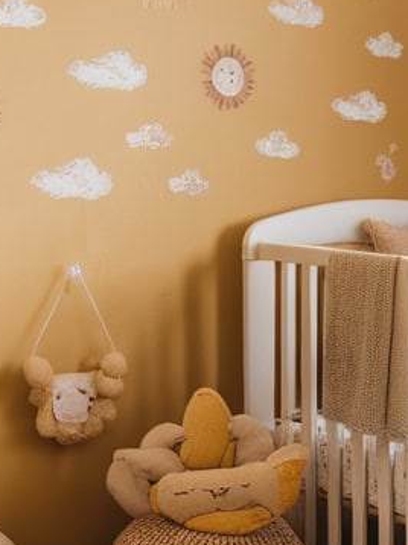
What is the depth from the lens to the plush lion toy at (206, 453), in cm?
288.1
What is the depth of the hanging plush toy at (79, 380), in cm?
301.6
